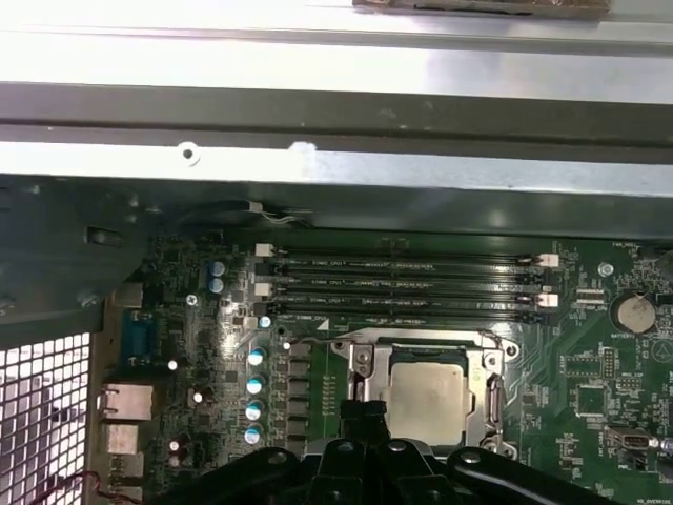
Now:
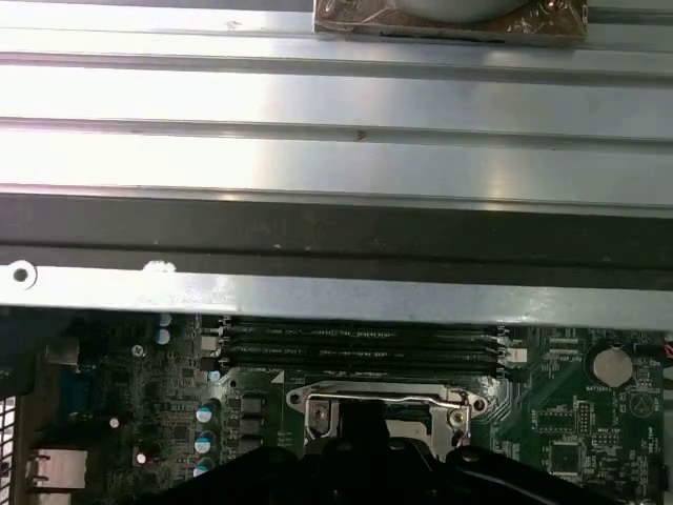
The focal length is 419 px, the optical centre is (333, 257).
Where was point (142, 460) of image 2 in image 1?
[199, 399]
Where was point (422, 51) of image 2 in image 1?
[453, 23]
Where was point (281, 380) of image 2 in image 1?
[326, 327]
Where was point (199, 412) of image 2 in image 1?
[251, 356]
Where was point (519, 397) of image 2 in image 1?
[549, 343]
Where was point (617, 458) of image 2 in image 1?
[640, 400]
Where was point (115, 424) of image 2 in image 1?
[173, 366]
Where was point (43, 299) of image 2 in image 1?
[204, 174]
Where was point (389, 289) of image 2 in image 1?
[491, 164]
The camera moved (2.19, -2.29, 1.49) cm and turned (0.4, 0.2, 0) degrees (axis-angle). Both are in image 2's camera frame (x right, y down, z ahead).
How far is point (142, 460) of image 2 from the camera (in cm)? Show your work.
In image 1: (199, 399)
Lens distortion: small
Corrected for the turn = (199, 399) rotated by (-0.4, -0.2, 0) degrees = (197, 402)
Disparity in y = 402 − 460 = -58 px
Pixels from centre = 402 − 257 = 145 px
Depth = (focal length × move down − pixels from centre × move ahead) ÷ disparity = (419 × (-2.29) − 145 × 1.49) ÷ (-58) = (-959.51 − 216.05) ÷ (-58) = -1175.56 ÷ (-58) = 20.3 cm
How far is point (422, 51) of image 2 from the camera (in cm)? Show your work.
In image 1: (453, 23)
Lens distortion: small
Corrected for the turn = (453, 23) rotated by (-0.4, -0.2, 0) degrees = (451, 27)
Disparity in x = 451 − 422 = 29 px
Pixels from centre = 451 − 333 = 118 px
Depth = (focal length × move right − pixels from centre × move ahead) ÷ disparity = (419 × 2.19 − 118 × 1.49) ÷ 29 = (917.61 − 175.82) ÷ 29 = 741.79 ÷ 29 = 25.6 cm
